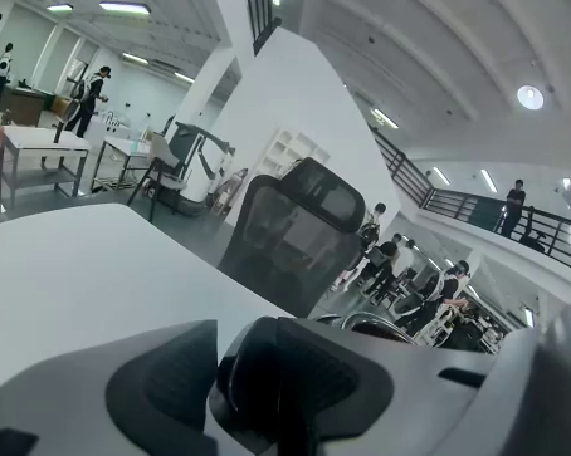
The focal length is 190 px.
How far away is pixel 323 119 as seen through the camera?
10.768 feet

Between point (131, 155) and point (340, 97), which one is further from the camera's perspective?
point (340, 97)

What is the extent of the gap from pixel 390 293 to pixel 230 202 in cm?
442.5

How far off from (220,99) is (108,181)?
4.576 metres

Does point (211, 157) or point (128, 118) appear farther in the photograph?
point (128, 118)

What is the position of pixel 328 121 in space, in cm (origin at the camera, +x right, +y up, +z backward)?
(86.0, 195.9, -330.0)

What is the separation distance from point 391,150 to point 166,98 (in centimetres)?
716.6

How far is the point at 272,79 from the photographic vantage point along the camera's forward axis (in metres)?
3.022

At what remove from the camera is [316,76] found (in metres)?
3.076

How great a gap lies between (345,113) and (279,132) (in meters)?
1.334

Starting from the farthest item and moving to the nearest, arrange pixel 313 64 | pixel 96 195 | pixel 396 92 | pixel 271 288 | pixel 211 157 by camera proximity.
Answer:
1. pixel 396 92
2. pixel 313 64
3. pixel 211 157
4. pixel 96 195
5. pixel 271 288

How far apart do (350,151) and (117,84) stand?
7520 mm

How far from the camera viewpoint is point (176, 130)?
6.196 ft

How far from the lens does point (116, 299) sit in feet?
0.712

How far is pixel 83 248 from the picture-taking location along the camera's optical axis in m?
0.233

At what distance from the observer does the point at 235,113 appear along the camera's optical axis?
10.201ft

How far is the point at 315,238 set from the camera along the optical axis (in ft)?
2.517

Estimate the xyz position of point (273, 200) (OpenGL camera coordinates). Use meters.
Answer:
(-0.043, 0.104, -0.711)

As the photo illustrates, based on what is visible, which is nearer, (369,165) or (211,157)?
(211,157)

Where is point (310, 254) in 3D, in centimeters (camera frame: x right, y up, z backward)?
(9.9, -10.5, -77.1)

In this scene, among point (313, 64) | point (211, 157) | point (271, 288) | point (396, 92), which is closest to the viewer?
point (271, 288)

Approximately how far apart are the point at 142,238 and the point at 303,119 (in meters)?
3.562

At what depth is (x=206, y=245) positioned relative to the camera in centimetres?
203.9
